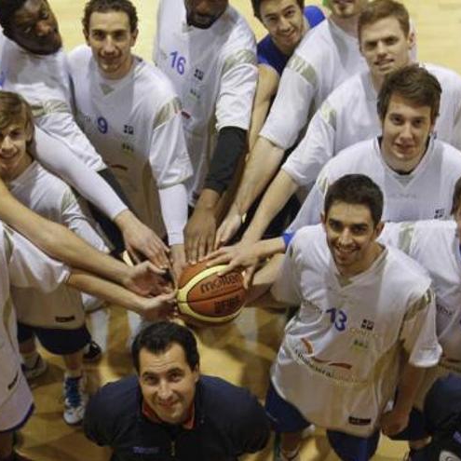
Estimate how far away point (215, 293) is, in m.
3.715
